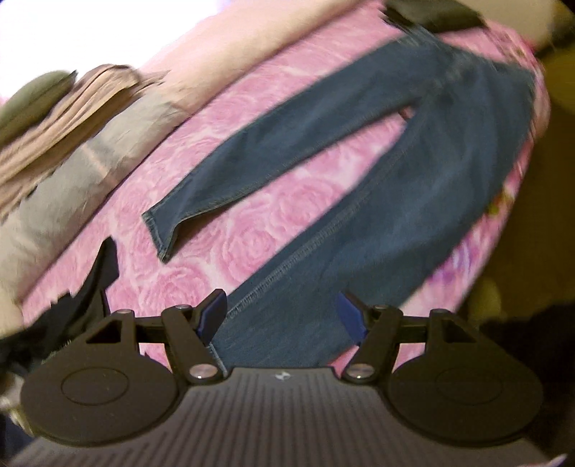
### What's the z-distance of the point at (425,152) from the camera?
36.0cm.

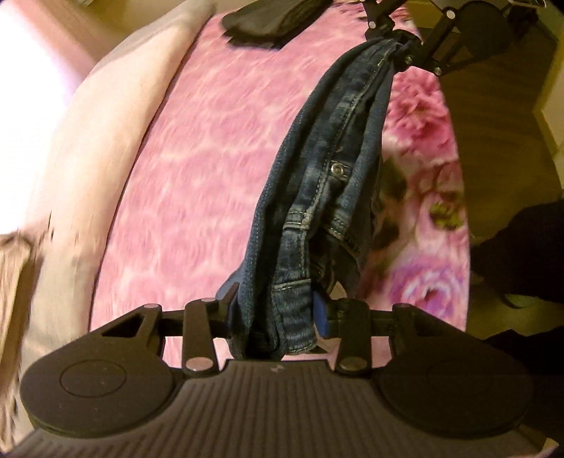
### What's the z-distance of the point at (105,152) from the camera?
52.2cm.

